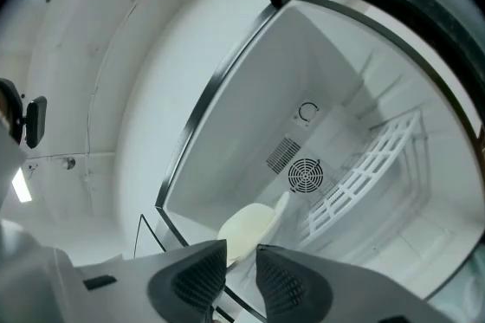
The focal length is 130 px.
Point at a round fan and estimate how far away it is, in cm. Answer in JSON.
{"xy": [306, 175], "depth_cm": 28.2}
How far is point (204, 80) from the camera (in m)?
0.684
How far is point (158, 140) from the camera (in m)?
0.946
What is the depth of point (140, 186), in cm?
120.9
